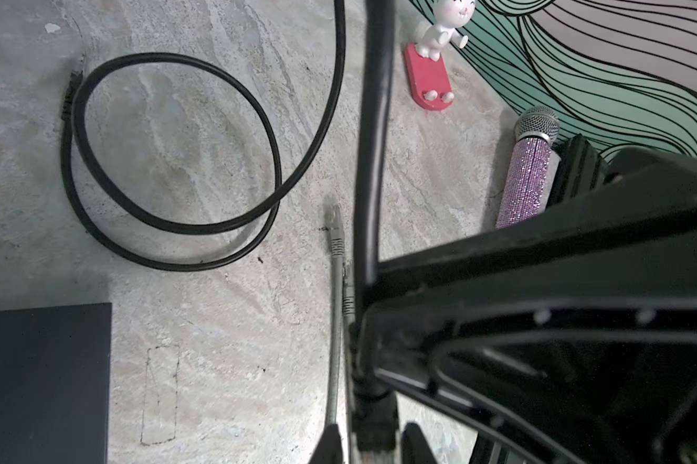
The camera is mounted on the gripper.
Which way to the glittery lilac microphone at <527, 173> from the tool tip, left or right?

I'm going with right.

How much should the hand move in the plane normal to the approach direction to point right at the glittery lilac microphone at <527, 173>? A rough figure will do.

Go 18 cm right and 3 cm down.

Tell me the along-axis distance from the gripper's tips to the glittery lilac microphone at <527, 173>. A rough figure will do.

Around 31 cm forward.

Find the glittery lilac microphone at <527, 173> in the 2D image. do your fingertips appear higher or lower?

The fingertips are lower in the 2D image.

